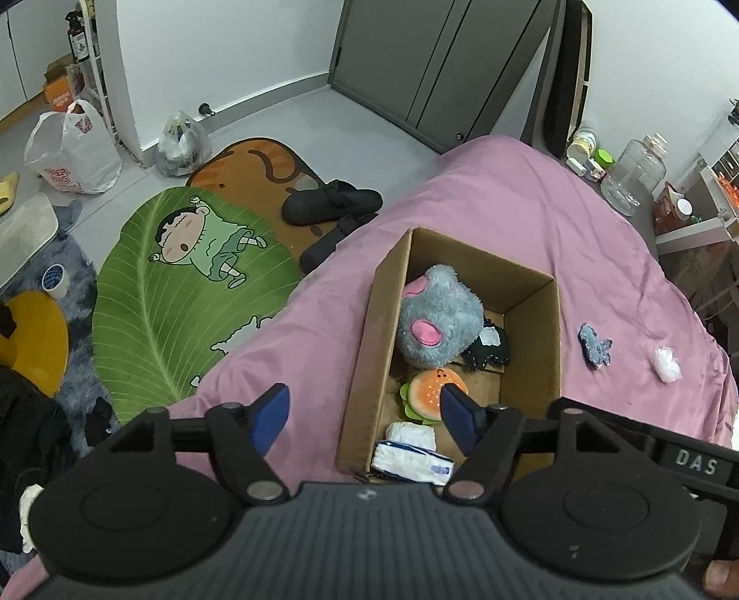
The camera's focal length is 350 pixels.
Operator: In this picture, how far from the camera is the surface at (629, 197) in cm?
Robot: 61.1
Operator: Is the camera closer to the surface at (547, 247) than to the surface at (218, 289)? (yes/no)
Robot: yes
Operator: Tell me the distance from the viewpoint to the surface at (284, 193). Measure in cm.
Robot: 97.3
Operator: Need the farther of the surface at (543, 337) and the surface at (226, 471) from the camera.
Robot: surface at (543, 337)
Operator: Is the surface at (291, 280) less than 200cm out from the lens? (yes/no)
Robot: yes
